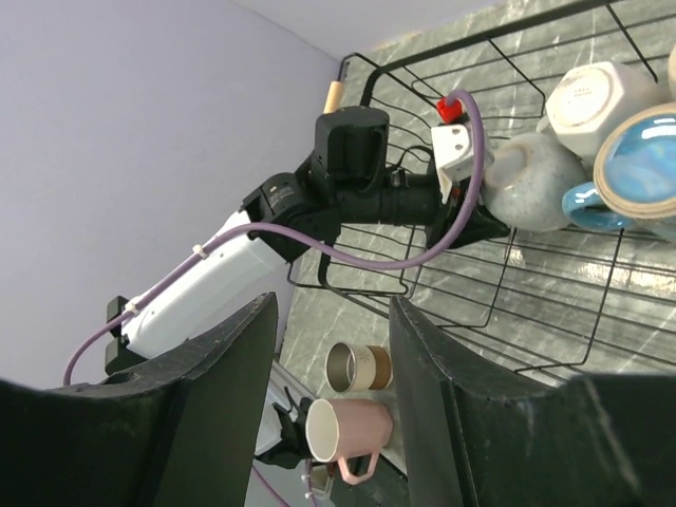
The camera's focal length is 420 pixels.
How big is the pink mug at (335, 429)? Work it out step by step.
Actual size ~ 11.5 cm
Edge pixels: (308, 417), (379, 450)
Apparent size = sqrt((379 - 308)**2 + (450 - 417)**2) = 78 px
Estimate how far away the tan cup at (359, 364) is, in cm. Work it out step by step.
Actual size ~ 6.4 cm
Edge pixels: (359, 345), (359, 390)
Apparent size = 390 - 345 = 45 px
Depth = focal length * actual size / apparent size = 420 * 6.4 / 45 = 59.7 cm
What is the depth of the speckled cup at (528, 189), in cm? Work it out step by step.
Actual size ~ 9.5 cm
Edge pixels: (515, 228), (549, 135)
Apparent size = sqrt((549 - 515)**2 + (228 - 135)**2) = 99 px
Depth = focal length * actual size / apparent size = 420 * 9.5 / 99 = 40.3 cm
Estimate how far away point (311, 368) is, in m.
0.837
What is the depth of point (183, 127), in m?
0.810
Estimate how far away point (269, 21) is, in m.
0.874
